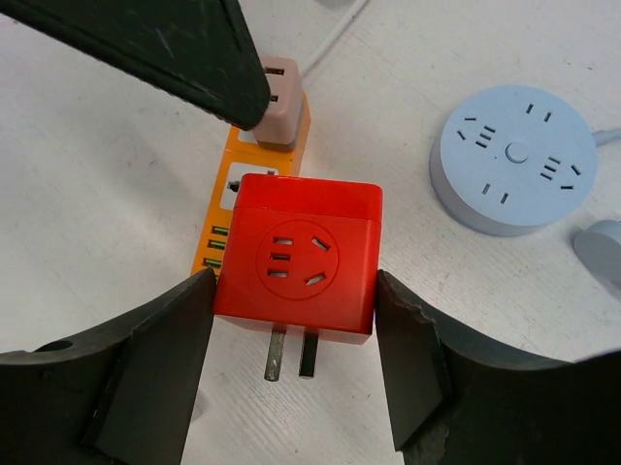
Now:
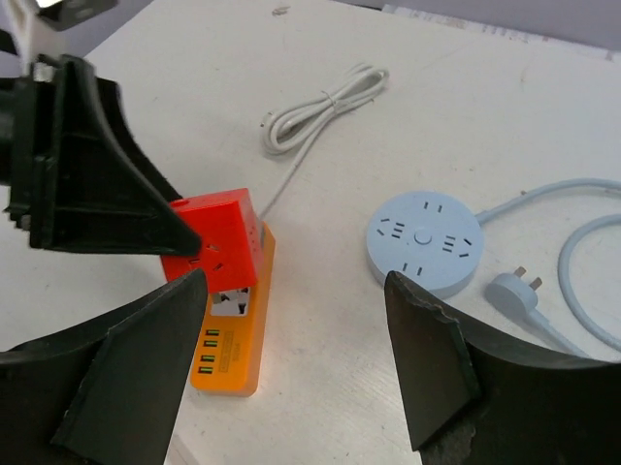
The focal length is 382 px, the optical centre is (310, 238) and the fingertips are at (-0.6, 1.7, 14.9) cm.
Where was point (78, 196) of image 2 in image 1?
out of view
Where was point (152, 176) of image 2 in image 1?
out of view
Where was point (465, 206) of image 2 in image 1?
[582, 120]
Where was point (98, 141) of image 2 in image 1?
out of view
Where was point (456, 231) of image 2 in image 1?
[564, 152]
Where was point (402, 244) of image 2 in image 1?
[487, 157]
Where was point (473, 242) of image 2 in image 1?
[583, 172]
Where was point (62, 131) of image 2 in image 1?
out of view
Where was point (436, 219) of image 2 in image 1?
[539, 130]
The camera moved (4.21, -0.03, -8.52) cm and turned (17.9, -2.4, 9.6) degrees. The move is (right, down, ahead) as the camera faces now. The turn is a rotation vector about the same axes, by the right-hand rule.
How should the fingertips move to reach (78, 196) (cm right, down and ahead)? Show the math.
Same point in image 1: out of view, so can't triangulate
Depth by eye ~ 20.5 cm
Right of the camera ~ -12.7 cm
Down from the camera ~ -2.3 cm
Offset = (right, down, depth) - fingertips = (-12.7, -2.3, 20.5) - (-0.6, 1.7, 14.9) = (-12.1, -4.0, 5.6) cm
Between the fingers? no
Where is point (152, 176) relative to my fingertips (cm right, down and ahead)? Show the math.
Same point in image 1: out of view, so can't triangulate
Depth by eye ~ 28.4 cm
Right of the camera = (x - centre x) * depth / focal length = (152 - 310) * 28.4 / 382 = -11.7 cm
Down from the camera = (y - centre y) * depth / focal length = (176 - 238) * 28.4 / 382 = -4.6 cm
Offset = (right, down, depth) - fingertips = (-11.7, -4.6, 28.4) - (-0.6, 1.7, 14.9) = (-11.1, -6.3, 13.5) cm
Between the fingers? no
